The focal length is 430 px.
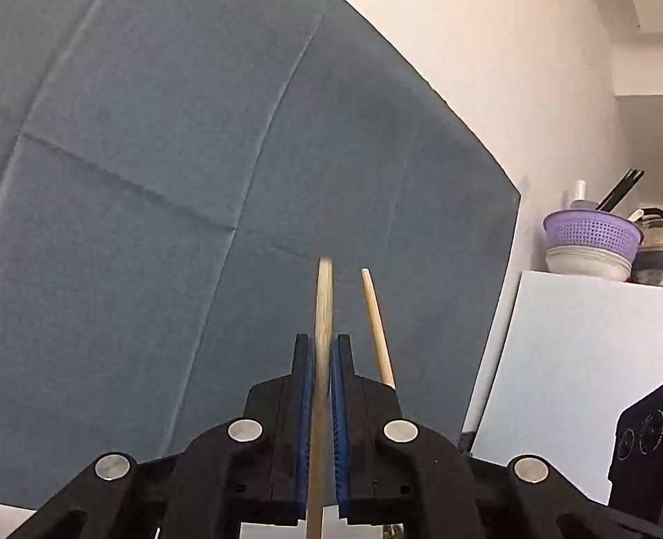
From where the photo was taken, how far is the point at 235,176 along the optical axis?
0.370 m

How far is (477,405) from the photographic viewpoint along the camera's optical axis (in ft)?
2.623

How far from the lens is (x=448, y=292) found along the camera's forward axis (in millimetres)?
651

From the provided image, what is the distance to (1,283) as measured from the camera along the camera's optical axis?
240mm

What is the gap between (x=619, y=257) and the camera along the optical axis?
717 mm

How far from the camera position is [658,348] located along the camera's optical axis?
23.94 inches

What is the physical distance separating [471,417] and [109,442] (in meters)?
0.690

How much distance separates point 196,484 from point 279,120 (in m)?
0.377

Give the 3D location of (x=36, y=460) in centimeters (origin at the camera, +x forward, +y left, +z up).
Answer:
(26.7, 24.4, -16.6)

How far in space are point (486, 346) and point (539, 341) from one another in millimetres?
120

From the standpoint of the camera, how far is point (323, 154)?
0.439m

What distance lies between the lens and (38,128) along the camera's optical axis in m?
0.244

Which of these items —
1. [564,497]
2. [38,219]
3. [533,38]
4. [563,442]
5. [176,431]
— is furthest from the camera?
[533,38]

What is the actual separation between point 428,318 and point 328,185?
0.277 metres

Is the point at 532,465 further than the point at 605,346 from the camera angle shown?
No

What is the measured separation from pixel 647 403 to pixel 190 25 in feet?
1.407

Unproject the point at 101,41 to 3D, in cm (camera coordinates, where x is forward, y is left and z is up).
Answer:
(26.4, 18.2, 17.8)

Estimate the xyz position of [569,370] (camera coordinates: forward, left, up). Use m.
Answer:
(0.723, -0.464, -0.204)

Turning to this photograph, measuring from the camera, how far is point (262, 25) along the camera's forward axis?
36.3 centimetres

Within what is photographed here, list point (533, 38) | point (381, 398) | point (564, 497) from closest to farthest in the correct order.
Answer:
point (564, 497) → point (381, 398) → point (533, 38)

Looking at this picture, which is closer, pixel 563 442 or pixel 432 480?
pixel 432 480

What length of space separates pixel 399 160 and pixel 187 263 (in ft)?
1.005

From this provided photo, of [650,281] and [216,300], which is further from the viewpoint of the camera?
[650,281]
